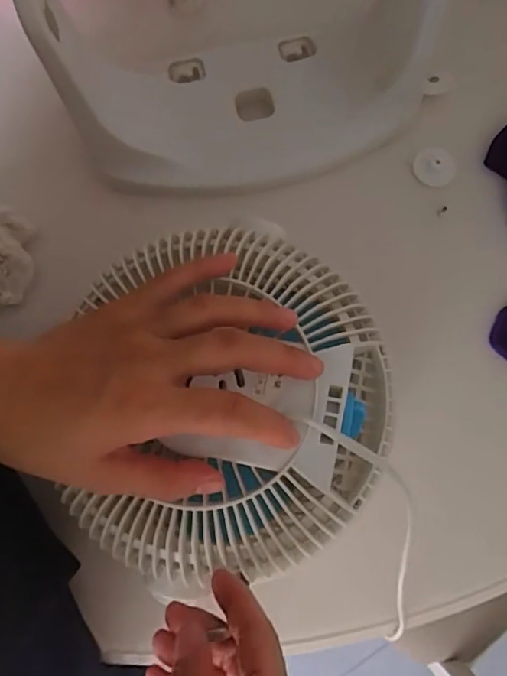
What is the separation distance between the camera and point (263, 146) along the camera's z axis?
41.6 cm

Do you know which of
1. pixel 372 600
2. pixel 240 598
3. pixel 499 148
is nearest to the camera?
pixel 240 598

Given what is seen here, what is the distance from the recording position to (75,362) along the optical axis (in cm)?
22.7

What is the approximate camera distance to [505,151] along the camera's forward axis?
401mm

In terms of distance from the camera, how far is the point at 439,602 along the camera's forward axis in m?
0.360

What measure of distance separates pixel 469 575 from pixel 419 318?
0.621 ft

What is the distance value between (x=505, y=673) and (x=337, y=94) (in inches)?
46.76

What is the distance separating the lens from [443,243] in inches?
15.91

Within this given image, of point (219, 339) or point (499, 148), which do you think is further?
point (499, 148)

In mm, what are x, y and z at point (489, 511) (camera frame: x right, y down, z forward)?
(173, 126, 370)

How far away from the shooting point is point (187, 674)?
0.724ft

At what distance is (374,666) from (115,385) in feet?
3.409

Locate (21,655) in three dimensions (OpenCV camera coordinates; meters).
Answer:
(-0.112, 0.153, 0.263)

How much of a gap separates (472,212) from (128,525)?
13.57 inches

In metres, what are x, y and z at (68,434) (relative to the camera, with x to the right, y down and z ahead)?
(-0.077, 0.040, 0.218)

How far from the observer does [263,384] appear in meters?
0.262

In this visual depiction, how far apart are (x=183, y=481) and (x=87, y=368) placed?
0.070 metres

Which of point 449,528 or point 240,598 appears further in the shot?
point 449,528

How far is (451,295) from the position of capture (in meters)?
0.400

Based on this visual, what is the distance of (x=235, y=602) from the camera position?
0.813ft

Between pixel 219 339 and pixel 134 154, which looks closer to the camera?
pixel 219 339

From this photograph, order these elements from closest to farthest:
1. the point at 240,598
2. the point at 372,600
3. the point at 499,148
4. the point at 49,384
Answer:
the point at 49,384
the point at 240,598
the point at 372,600
the point at 499,148

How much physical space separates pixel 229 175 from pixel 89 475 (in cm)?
26.8
